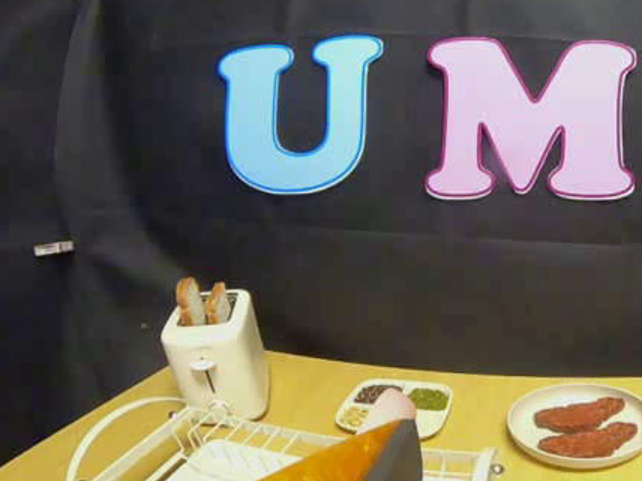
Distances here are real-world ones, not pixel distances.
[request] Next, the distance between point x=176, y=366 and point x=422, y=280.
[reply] 44.4 cm.
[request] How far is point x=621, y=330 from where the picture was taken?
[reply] 71.2 cm.
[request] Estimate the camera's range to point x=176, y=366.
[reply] 66.1 cm.
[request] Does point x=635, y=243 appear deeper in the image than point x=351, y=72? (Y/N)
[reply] N.
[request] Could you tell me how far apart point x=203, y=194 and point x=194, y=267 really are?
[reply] 17.2 cm.
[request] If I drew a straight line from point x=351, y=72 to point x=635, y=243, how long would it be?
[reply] 59.5 cm.
